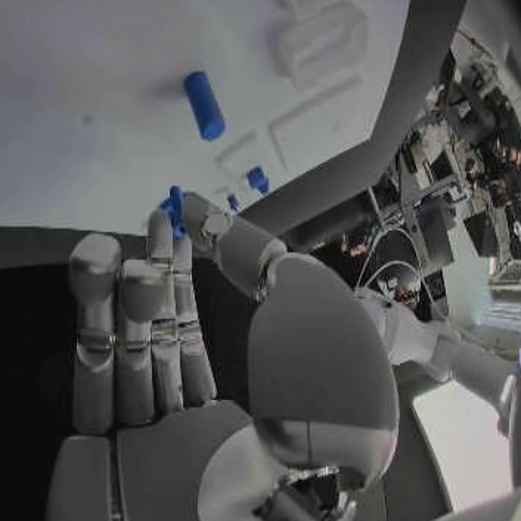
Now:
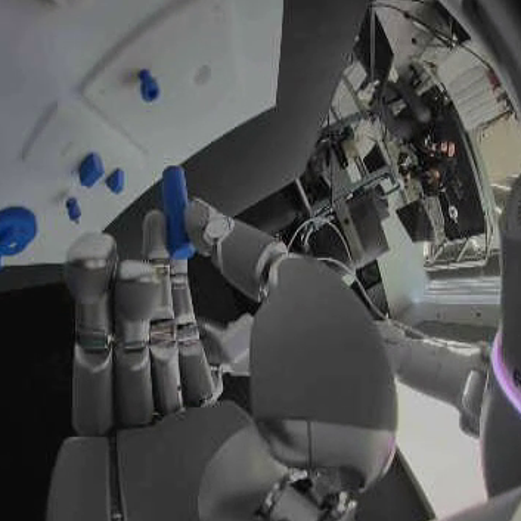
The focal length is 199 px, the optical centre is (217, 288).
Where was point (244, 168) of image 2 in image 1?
[336, 179]
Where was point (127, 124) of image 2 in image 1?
[283, 147]
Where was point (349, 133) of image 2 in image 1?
[417, 137]
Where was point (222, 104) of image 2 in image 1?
[338, 137]
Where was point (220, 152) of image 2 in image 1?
[325, 167]
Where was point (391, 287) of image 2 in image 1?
[453, 300]
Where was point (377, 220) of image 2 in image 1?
[443, 229]
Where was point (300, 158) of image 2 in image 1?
[378, 168]
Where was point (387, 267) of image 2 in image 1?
[451, 279]
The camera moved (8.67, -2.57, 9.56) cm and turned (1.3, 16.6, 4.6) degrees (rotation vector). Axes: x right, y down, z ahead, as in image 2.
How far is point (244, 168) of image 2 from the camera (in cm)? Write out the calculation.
Match in image 1: (336, 179)
Lens distortion: too large to triangulate
Estimated depth: about 36.3 cm
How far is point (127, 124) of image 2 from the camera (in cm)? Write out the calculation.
Match in image 1: (283, 147)
Lens distortion: too large to triangulate
Estimated depth: about 14.5 cm
